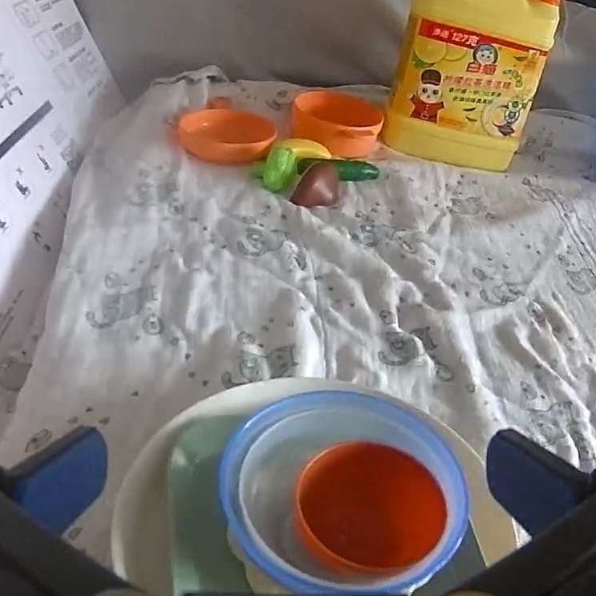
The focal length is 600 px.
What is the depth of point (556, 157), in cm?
66.8
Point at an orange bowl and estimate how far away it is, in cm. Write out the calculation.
Pixel: (361, 119)
Edge pixels: (293, 109), (377, 136)
Size in the image = sqrt((377 - 293)^2 + (136 - 109)^2) = 88 px
Physical size: about 8.5 cm
Distance from the camera = focal length * physical size / size in the image = 600 * 8.5 / 88 = 58.0 cm
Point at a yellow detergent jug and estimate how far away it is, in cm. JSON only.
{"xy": [477, 46], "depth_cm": 53.1}
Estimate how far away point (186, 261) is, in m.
0.42
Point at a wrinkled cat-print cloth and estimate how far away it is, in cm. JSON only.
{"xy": [517, 299], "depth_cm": 44.0}
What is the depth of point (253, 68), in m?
0.72
